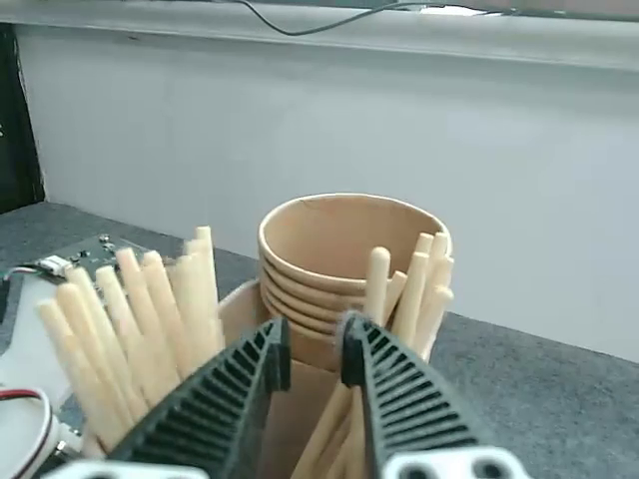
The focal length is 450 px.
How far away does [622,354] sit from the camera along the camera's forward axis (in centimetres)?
41.8

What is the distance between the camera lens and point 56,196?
0.775m

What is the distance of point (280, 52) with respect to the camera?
1.592 ft

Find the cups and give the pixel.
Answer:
[344,261]

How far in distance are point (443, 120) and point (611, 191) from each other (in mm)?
155

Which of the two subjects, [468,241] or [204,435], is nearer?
[204,435]

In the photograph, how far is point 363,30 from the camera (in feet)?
1.378

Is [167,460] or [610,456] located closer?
[167,460]

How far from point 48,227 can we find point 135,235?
0.112 m

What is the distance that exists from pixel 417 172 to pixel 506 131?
91mm

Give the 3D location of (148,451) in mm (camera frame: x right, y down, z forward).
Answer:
(-32, 37, 78)

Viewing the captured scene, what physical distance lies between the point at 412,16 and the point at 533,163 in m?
0.166

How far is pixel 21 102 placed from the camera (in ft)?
2.275

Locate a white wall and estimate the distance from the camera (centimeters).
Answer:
[559, 181], 39.5 centimeters

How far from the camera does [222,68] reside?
52.8 centimetres

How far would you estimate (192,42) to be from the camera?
0.536 metres

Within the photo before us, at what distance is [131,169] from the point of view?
662 millimetres

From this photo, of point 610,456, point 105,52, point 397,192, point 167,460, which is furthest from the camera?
point 105,52

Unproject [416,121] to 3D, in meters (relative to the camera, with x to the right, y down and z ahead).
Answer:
(0.084, -0.116, 0.438)
